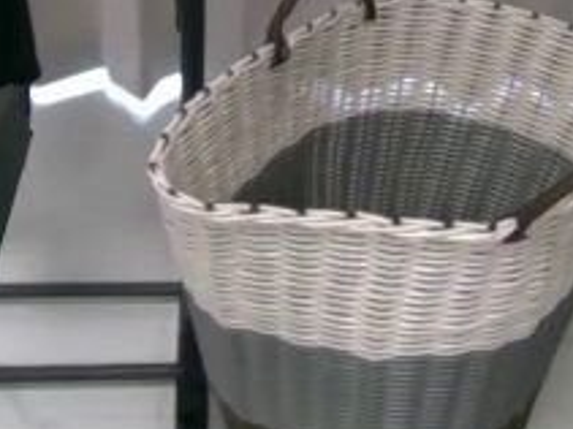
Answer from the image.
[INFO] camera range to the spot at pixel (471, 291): 68.2 centimetres.
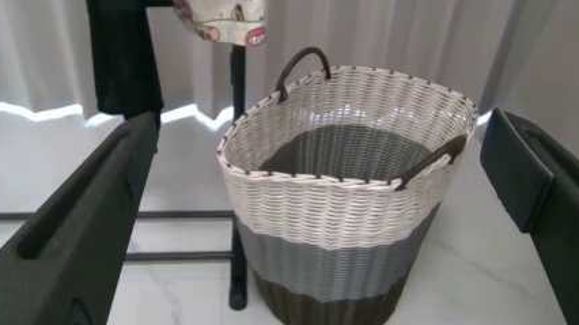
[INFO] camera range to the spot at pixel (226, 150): 70.6 centimetres.
